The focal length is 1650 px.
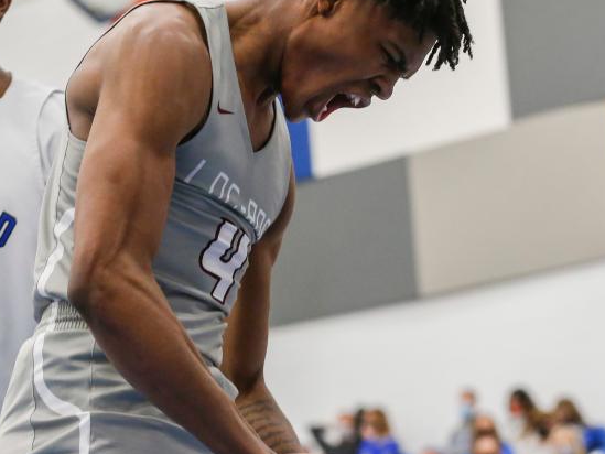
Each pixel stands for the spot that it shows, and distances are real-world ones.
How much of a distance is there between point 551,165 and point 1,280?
1107cm

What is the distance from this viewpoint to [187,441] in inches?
101

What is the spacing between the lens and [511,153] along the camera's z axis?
46.7ft

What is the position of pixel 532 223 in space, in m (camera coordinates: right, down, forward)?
(1.94, -0.03, 14.03)

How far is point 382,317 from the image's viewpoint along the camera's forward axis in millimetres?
14944

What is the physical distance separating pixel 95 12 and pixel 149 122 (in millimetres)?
13275

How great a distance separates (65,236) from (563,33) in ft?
38.4

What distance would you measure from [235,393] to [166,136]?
509 mm

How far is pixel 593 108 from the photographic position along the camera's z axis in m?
13.8

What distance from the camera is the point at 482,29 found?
1452cm

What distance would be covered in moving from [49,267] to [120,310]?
0.29m

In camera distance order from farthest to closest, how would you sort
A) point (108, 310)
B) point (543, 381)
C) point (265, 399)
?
point (543, 381), point (265, 399), point (108, 310)

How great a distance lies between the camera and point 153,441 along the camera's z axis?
8.25ft

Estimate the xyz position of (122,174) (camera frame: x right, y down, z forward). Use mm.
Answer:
(-263, -77, 2412)

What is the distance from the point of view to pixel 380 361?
14876mm

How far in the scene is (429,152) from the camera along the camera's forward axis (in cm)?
1474

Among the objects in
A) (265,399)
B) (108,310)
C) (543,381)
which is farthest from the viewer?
(543,381)

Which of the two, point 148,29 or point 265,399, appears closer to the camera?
point 148,29

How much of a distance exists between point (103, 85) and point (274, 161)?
0.37m

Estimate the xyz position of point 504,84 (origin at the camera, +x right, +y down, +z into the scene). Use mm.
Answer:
(1739, -1232, 14349)

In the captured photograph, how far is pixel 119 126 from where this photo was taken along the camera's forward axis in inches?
96.1

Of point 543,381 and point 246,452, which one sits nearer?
point 246,452
